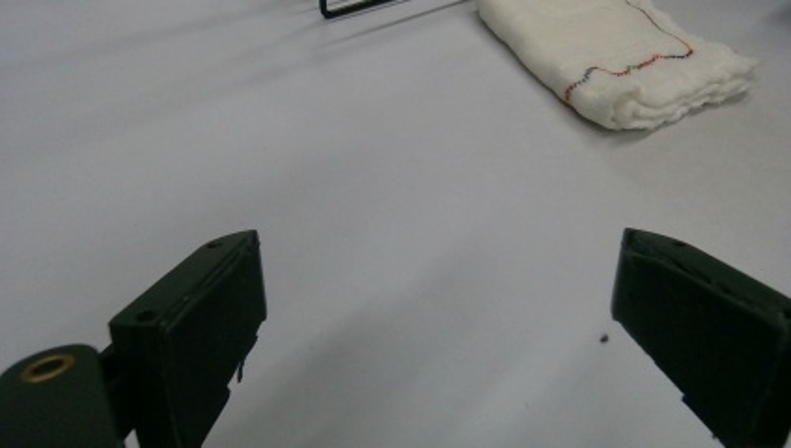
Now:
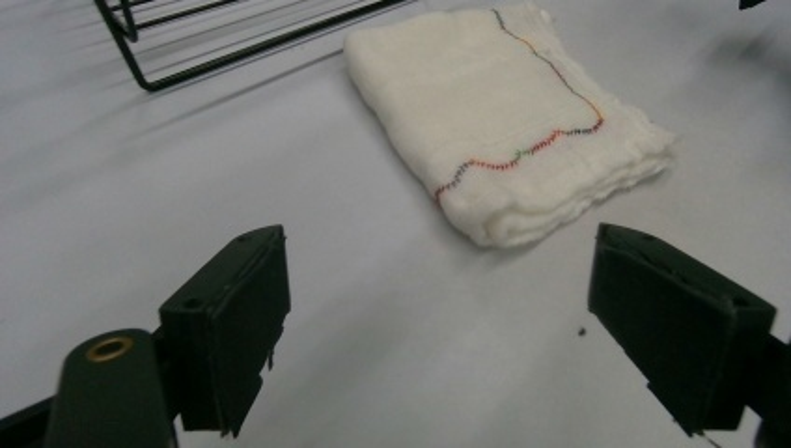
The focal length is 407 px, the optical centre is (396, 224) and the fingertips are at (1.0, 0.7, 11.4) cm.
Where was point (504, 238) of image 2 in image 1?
[629, 118]
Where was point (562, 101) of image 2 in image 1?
[657, 36]
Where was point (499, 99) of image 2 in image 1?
[606, 31]
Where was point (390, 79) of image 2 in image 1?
[519, 12]
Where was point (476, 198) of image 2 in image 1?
[604, 89]
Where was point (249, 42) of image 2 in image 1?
out of view
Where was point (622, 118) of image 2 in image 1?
[709, 50]
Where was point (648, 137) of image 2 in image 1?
[734, 62]
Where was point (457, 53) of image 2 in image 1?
out of view
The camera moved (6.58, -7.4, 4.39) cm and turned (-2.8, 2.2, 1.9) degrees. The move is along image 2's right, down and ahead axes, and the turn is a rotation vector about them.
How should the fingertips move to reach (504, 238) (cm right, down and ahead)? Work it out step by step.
Match in image 1: (629, 118)
Lens distortion: small
Without the rotation = (629, 118) rotated by (2.8, -2.2, -1.9) degrees = (608, 92)
Parallax in y = 92 − 238 = -146 px
Pixels from centre = 92 − 224 = -132 px
Depth = (focal length × move down − pixels from centre × move ahead) ÷ parallax = (407 × (-7.4) − (-132) × 4.39) ÷ (-146) = (-3011.8 − (-579.48)) ÷ (-146) = -2432.32 ÷ (-146) = 16.7 cm
Right of the camera = (x − centre x) × depth ÷ focal length = (504 − 396) × 16.7 ÷ 407 = 4.4 cm
Down from the camera = (y − centre y) × depth ÷ focal length = (238 − 224) × 16.7 ÷ 407 = 0.6 cm
Offset = (right, down, depth) − fingertips = (4.4, 0.6, 16.7) − (1.0, 0.7, 11.4) = (3.4, -0.1, 5.3) cm
Would closing now pinch that exact spot? no
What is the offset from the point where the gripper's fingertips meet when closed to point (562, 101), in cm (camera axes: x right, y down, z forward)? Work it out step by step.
Match in image 1: (657, 36)
Lens distortion: small
Without the rotation = (657, 36) rotated by (2.8, -2.2, -1.9) degrees = (635, 8)
Parallax in y = 8 − 101 = -93 px
Pixels from centre = 8 − 224 = -216 px
Depth = (focal length × move down − pixels from centre × move ahead) ÷ parallax = (407 × (-7.4) − (-216) × 4.39) ÷ (-93) = (-3011.8 − (-948.24)) ÷ (-93) = -2063.56 ÷ (-93) = 22.2 cm
Right of the camera = (x − centre x) × depth ÷ focal length = (562 − 396) × 22.2 ÷ 407 = 9.1 cm
Down from the camera = (y − centre y) × depth ÷ focal length = (101 − 224) × 22.2 ÷ 407 = -6.7 cm
Offset = (right, down, depth) − fingertips = (9.1, -6.7, 22.2) − (1.0, 0.7, 11.4) = (8.1, -7.4, 10.8) cm
Would closing now pinch that exact spot? no
